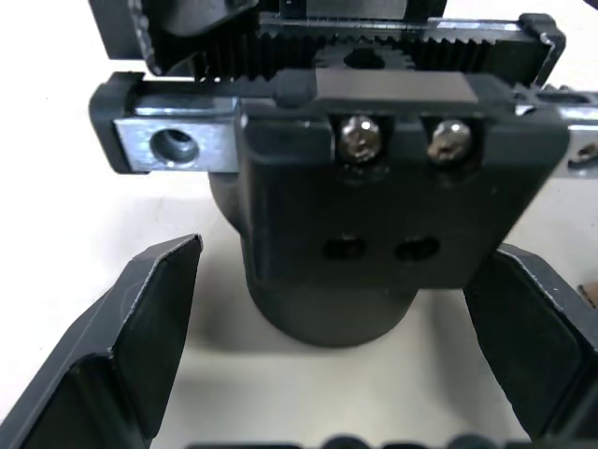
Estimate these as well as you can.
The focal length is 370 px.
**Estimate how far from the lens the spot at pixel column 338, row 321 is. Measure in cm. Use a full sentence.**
The distance between the lens and the spot at pixel column 338, row 321 is 7.9 cm.

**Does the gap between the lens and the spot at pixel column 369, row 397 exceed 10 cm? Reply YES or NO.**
NO

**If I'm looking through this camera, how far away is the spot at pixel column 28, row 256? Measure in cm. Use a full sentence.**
The camera sees the spot at pixel column 28, row 256 at a depth of 10.1 cm.

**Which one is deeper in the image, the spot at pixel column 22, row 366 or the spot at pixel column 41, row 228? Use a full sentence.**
Depth comparison of the spot at pixel column 41, row 228 and the spot at pixel column 22, row 366: the farther is the spot at pixel column 41, row 228.

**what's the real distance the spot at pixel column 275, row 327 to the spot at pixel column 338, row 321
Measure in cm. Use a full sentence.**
Measured point to point, the spot at pixel column 275, row 327 and the spot at pixel column 338, row 321 are 1.9 cm apart.

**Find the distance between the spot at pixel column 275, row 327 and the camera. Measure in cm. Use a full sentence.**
The distance between the lens and the spot at pixel column 275, row 327 is 9.1 cm.

